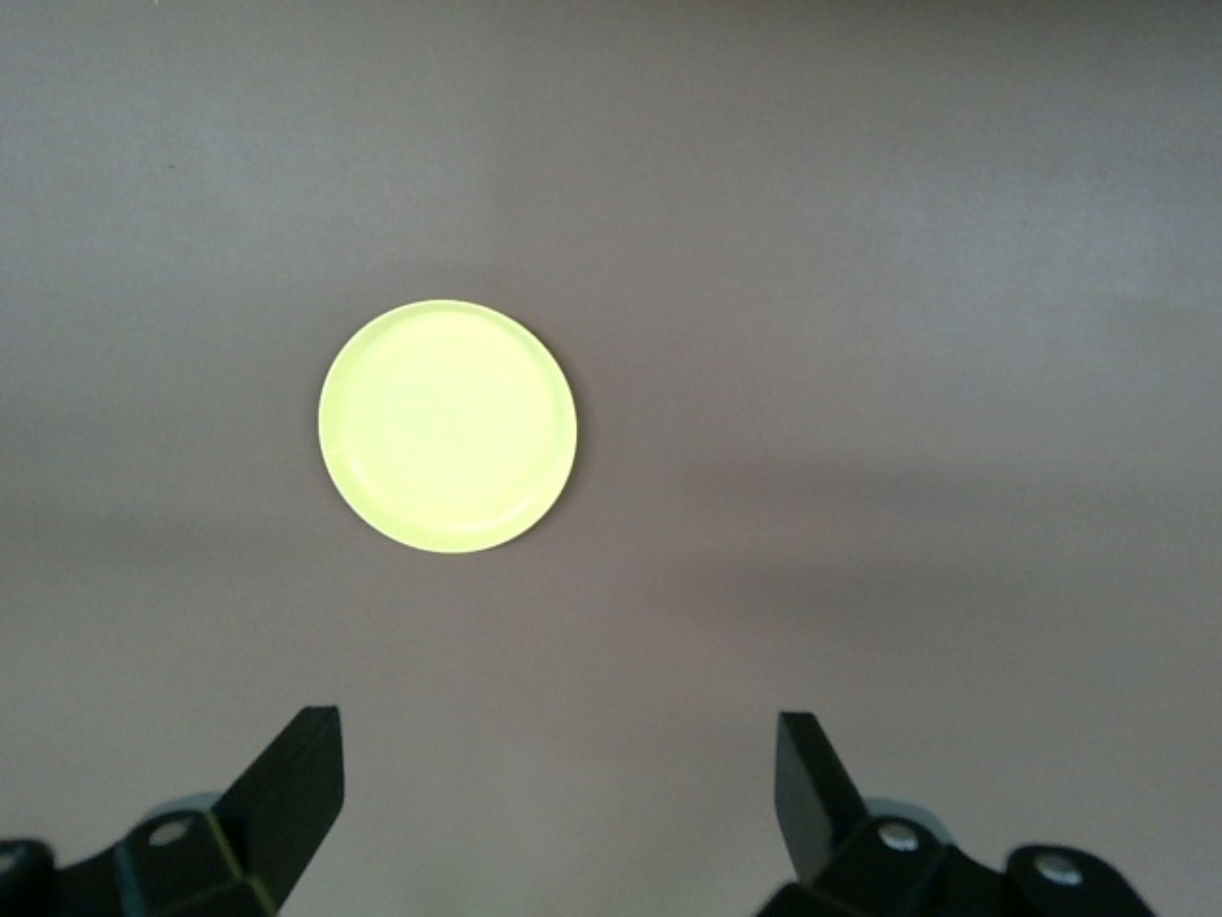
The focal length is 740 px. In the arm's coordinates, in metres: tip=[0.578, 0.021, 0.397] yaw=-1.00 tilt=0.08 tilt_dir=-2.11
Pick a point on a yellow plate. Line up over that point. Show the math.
Yellow plate: at (447, 426)
Going straight down, the gripper lands at: (577, 443)
Error right in the image ≈ -0.096 m
Error up in the image ≈ 0.014 m
Image right, in the arm's axes = (cos(yaw), sin(yaw)) = (cos(-1.00), sin(-1.00)) = (0.540, -0.841)
Image up, in the arm's axes = (-sin(yaw), cos(yaw)) = (0.841, 0.540)
Move = error right * image right + error up * image up = -0.096 * (0.540, -0.841) + 0.014 * (0.841, 0.540) = (-0.040, 0.088) m
New position = tip + move = (0.578, 0.021) + (-0.040, 0.088) = (0.538, 0.109) m
Length of the move = sqrt((-0.040)^2 + 0.088^2) = 0.097 m
Lined up before moving (within 0.02 m)? 0.097 >= 0.02, so no
